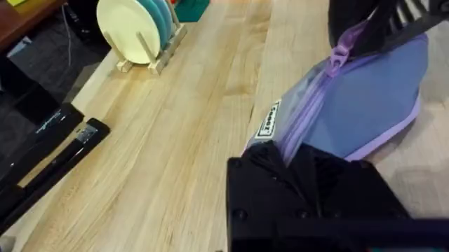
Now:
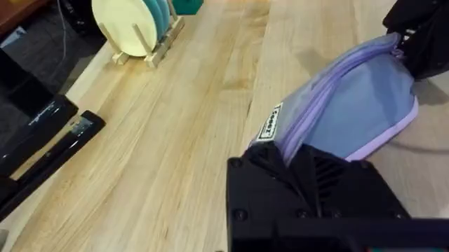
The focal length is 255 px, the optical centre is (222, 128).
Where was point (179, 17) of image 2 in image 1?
[181, 25]
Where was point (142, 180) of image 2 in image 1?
[147, 186]
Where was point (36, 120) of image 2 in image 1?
[43, 127]
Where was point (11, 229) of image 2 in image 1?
[18, 236]
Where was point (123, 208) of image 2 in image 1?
[128, 214]
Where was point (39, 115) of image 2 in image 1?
[46, 123]
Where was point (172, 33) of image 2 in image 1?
[175, 40]
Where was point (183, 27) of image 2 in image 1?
[185, 34]
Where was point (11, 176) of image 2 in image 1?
[18, 184]
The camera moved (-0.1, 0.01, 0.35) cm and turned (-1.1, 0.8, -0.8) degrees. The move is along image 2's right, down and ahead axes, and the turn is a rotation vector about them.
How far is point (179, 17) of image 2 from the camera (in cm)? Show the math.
In image 1: (181, 25)
Lens distortion: small
With the camera's turn undone = (181, 25) rotated by (1.1, -0.8, 0.8) degrees = (178, 18)
Disparity in x = 178 - 179 = -1 px, too small to triangulate
Depth by eye ≈ 47.5 cm
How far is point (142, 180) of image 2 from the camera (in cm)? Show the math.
In image 1: (147, 186)
Lens distortion: small
With the camera's turn undone = (147, 186) rotated by (1.1, -0.8, 0.8) degrees = (143, 180)
Disparity in x = 143 - 142 = 1 px, too small to triangulate
Depth by eye ≈ 29.7 cm
